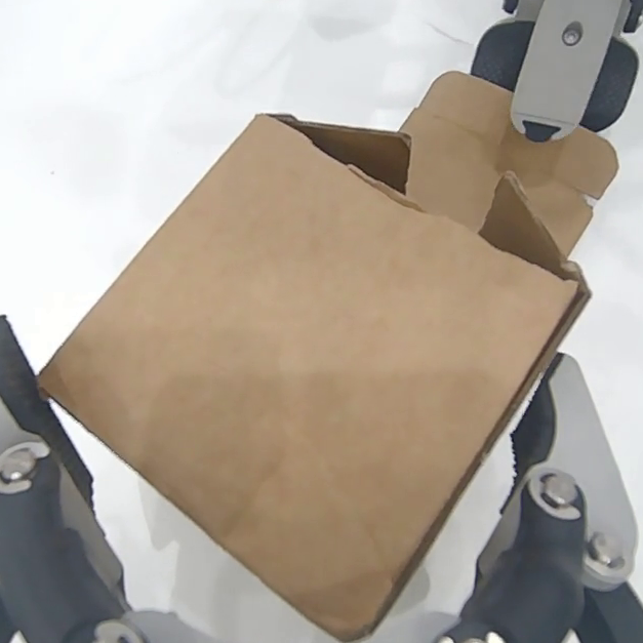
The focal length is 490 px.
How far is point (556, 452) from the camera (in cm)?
8.9
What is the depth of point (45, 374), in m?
0.097
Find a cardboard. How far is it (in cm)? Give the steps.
Position in the image: (310, 360)
Edges: (202, 180), (507, 420)
Apparent size = √((507 − 202)² + (420 − 180)²) = 388 px
Real size ≈ 8.1 cm
Depth = focal length × real size / apparent size = 490 × 8.1 / 388 = 10.2 cm
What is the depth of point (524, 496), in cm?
8.1
